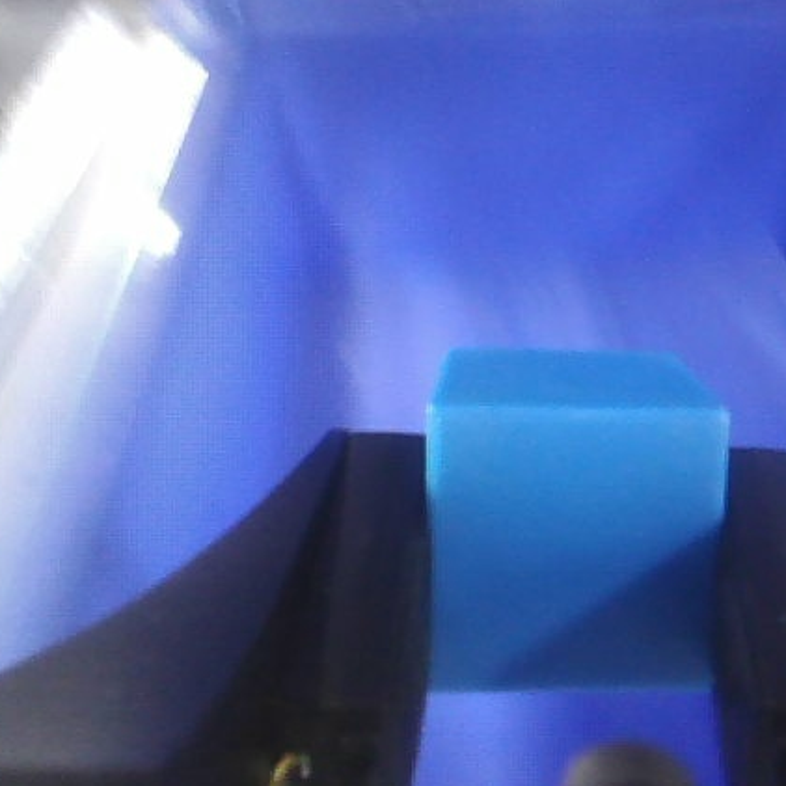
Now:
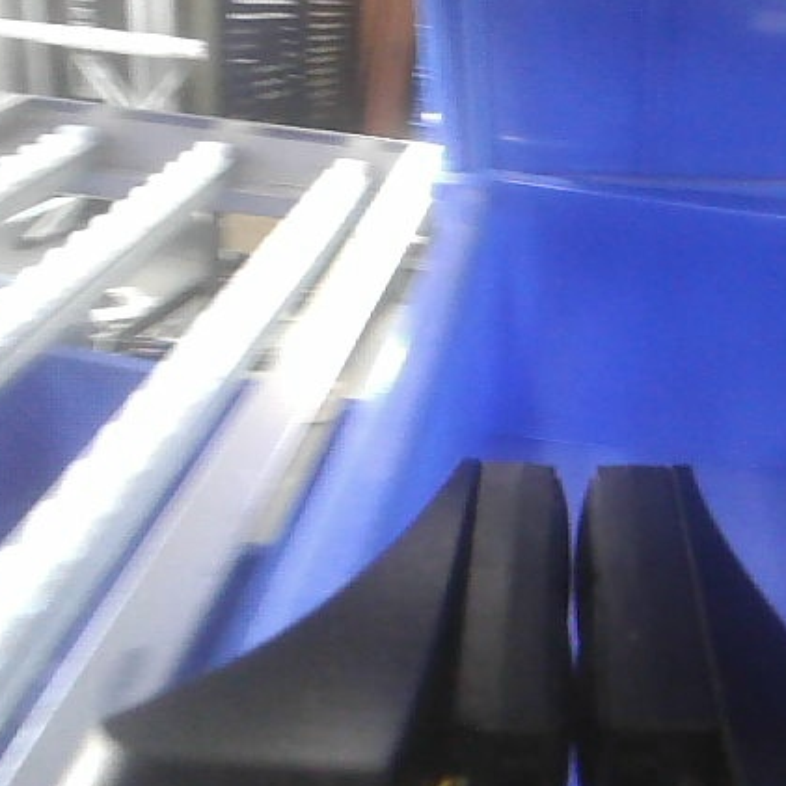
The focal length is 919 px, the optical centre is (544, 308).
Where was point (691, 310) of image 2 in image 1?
[481, 124]
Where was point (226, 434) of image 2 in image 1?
[22, 342]
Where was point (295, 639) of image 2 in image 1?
on the gripper
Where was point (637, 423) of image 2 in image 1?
[453, 247]
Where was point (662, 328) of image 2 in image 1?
[456, 148]
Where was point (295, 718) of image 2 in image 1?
on the gripper
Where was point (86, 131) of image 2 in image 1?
out of view
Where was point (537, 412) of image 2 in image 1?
[351, 256]
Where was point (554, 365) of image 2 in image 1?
[356, 206]
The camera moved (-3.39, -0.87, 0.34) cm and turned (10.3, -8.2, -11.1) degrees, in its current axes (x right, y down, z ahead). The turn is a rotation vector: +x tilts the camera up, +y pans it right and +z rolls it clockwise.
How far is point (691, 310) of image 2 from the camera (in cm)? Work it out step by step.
In image 1: (481, 124)
Lens distortion: small
Corrected for the turn = (481, 124) rotated by (-10.3, 8.2, 11.1) degrees = (632, 295)
Parallax in x = 632 - 691 = -59 px
Pixels from centre = 632 - 544 = 88 px
Depth = (focal length * move right - pixels from centre * move ahead) / parallax = (919 * (-3.39) - 88 * 0.34) / (-59) = (-3115.41 - 29.92) / (-59) = -3145.33 / (-59) = 53.3 cm
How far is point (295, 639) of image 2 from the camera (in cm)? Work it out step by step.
In image 1: it moves with the camera, so can't triangulate
Estimated depth ~ 7.7 cm
